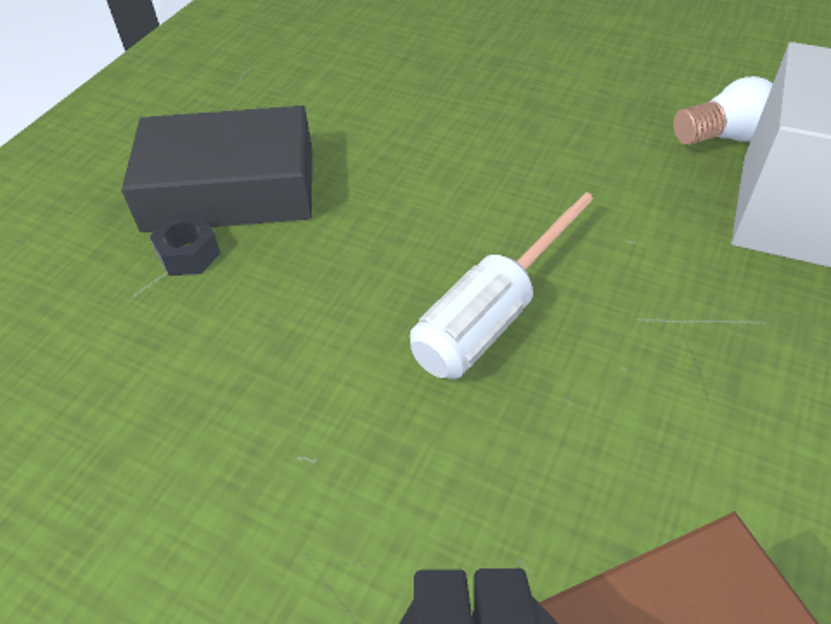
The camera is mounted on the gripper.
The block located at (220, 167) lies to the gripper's left.
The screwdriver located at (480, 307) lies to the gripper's right.
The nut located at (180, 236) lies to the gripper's left.
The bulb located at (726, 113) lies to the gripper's right.
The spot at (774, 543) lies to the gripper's right.
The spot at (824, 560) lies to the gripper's right.
